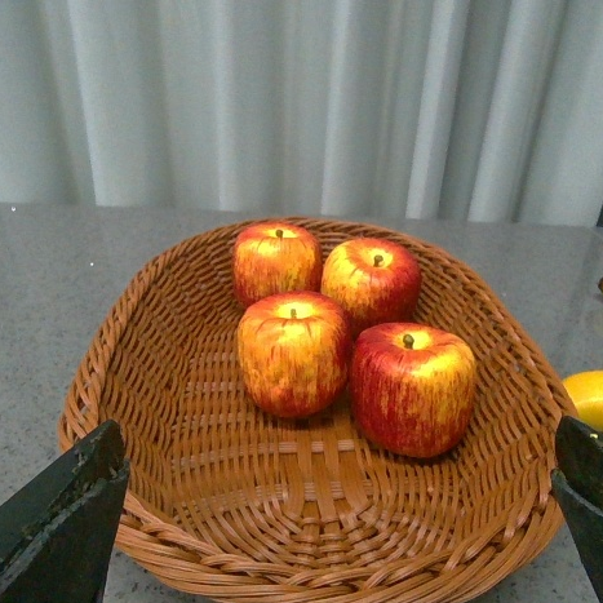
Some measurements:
the apple basket near (131, 389) lateral offset: left: 8.9 cm
gripper lateral delta to the apples near (291, 355): left: 0.4 cm
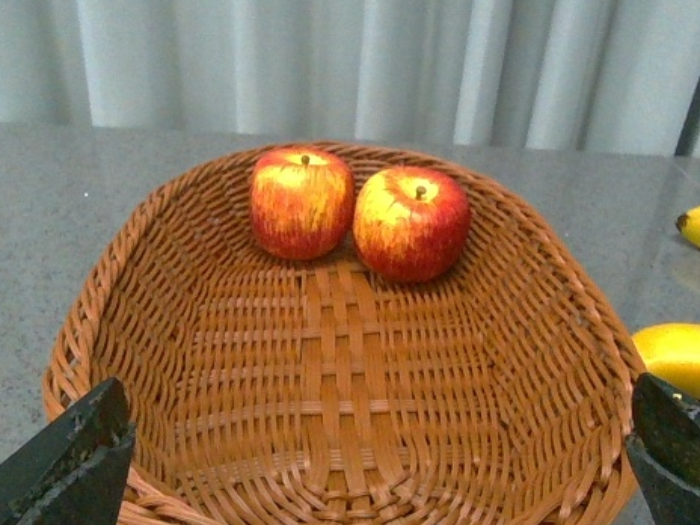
the apple basket near (587, 338) lateral offset: right: 11.0 cm
